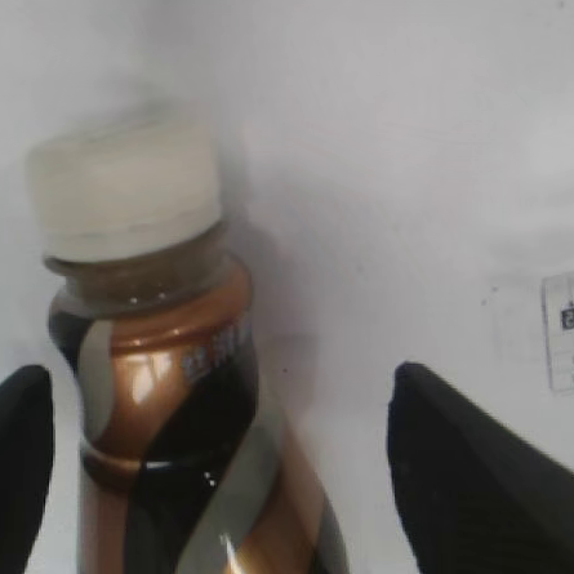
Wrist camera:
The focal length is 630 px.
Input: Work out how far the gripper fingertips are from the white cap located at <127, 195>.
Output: 4.9 centimeters
